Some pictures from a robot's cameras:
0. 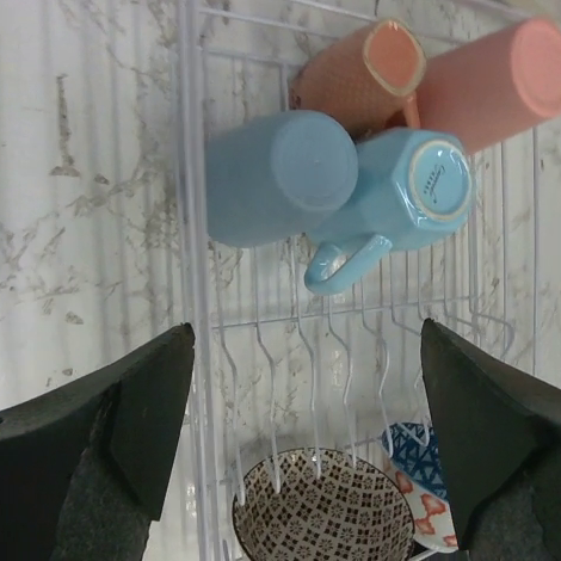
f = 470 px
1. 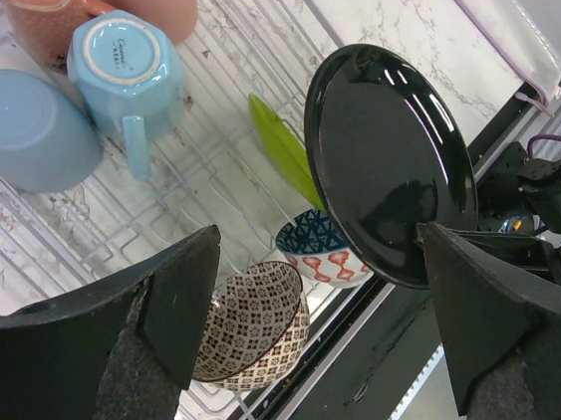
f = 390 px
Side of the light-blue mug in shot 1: left.
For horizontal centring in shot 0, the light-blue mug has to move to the left.
